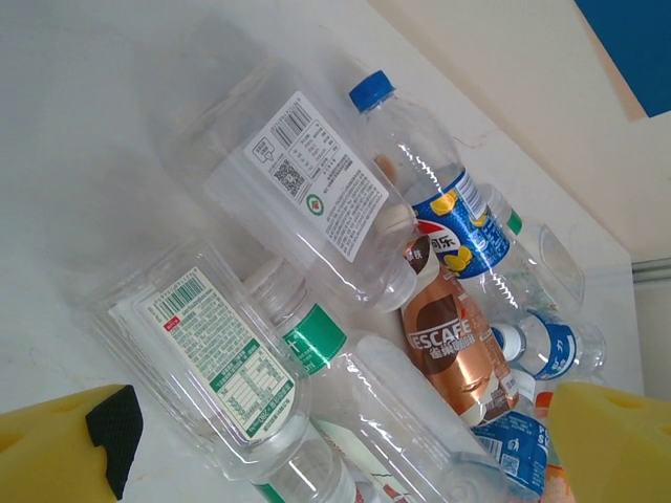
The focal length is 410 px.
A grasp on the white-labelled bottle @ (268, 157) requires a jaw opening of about 3.1 inches.
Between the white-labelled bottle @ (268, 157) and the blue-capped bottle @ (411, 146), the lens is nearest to the white-labelled bottle.
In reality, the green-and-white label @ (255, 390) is 1.1 inches wide.
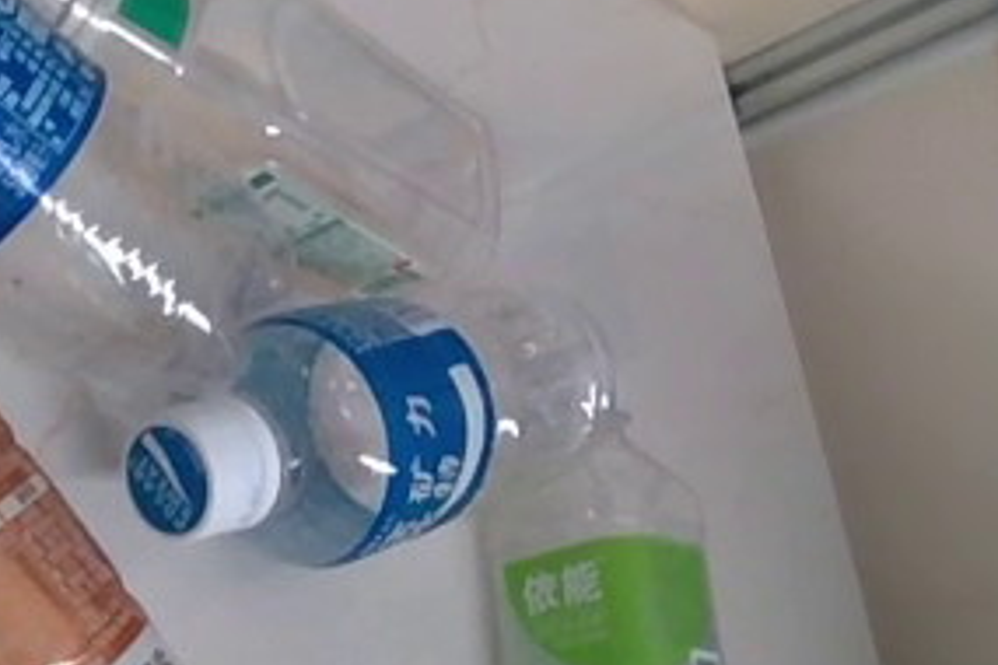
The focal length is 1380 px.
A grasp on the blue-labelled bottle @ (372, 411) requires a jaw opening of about 2.4 inches.
